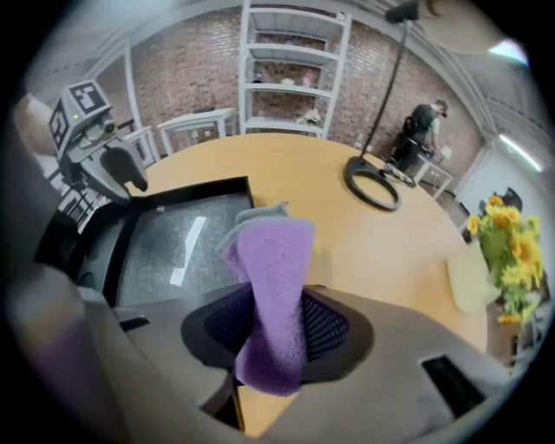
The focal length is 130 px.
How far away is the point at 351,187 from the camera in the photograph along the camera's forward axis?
24.5cm

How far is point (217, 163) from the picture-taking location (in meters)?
0.281

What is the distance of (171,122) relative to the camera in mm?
999

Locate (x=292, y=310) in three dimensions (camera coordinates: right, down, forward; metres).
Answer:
(0.010, 0.069, 0.086)

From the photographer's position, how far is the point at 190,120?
39.73 inches

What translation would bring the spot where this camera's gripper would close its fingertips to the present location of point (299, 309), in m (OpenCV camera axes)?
(0.023, 0.017, -0.018)

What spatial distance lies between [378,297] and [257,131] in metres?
2.324

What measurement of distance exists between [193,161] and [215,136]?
218.2 centimetres

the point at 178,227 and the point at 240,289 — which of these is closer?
the point at 240,289

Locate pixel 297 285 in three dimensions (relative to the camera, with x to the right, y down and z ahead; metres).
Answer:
(0.014, 0.050, 0.090)

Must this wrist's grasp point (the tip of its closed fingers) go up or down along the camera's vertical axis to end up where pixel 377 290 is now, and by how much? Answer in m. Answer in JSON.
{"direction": "down", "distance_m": 0.032}

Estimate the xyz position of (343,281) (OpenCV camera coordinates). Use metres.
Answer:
(0.074, 0.071, 0.131)

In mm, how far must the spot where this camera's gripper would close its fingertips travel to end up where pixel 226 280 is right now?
51

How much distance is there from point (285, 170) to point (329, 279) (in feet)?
0.733

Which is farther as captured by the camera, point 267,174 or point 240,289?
point 267,174

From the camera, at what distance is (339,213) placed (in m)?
0.198

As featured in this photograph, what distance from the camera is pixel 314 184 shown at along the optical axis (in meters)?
0.243

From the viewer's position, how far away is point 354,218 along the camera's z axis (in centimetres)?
19.5

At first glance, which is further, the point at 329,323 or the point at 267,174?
the point at 267,174

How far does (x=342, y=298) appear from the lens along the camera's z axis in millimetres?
70

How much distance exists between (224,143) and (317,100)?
196.8cm

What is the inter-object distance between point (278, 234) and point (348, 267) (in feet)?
0.341

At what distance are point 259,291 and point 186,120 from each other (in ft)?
5.578

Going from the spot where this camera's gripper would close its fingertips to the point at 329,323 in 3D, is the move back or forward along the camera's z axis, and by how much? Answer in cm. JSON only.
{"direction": "back", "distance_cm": 4.5}

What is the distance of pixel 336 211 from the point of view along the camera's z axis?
0.658 ft

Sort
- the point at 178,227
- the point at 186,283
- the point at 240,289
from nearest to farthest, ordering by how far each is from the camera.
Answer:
the point at 240,289
the point at 186,283
the point at 178,227

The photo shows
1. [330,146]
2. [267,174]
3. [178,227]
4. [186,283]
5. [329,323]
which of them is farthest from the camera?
[330,146]
